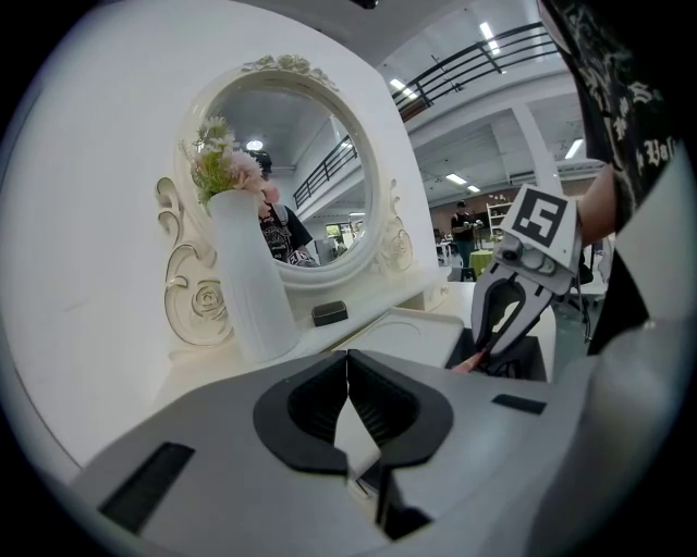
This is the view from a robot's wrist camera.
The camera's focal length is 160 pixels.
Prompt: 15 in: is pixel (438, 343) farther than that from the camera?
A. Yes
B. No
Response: B. No

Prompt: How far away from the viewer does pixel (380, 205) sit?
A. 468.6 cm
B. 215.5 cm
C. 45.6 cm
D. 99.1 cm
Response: C. 45.6 cm

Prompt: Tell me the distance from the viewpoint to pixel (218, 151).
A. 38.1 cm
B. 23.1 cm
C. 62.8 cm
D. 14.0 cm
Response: D. 14.0 cm

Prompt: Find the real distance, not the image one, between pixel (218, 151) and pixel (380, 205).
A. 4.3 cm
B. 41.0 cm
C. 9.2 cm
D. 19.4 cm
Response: B. 41.0 cm

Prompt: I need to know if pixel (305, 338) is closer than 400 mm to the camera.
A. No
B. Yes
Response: B. Yes

